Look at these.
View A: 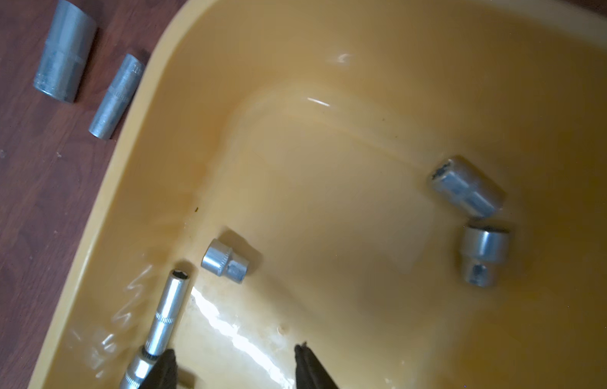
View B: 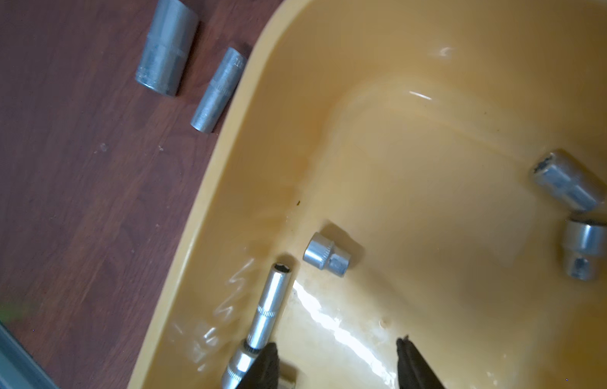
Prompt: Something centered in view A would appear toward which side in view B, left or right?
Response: right

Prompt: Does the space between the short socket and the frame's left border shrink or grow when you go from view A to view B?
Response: grow

